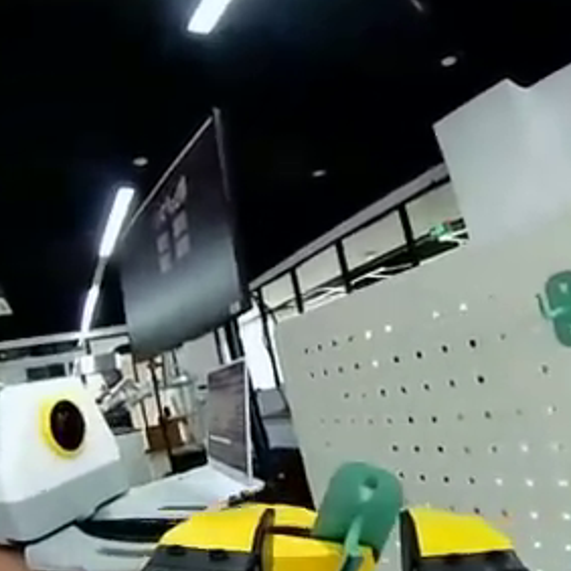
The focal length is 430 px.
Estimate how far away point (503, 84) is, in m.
2.451
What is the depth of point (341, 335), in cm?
40.2
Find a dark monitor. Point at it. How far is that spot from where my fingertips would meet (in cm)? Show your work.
Where the fingertips would meet: at (364, 484), depth ≈ 12.8 cm
Dark monitor: at (227, 408), depth ≈ 89.1 cm
Forward = object depth - fingertip depth = 89.1 - 12.8 = 76.3 cm
Right of the fingertips ≈ -22.9 cm
Down from the fingertips ≈ 15.8 cm
Distance = √(forward² + right² + down²) = √(76.3² + (-22.9)² + 15.8²) = 81.2 cm
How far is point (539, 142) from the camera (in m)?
2.356
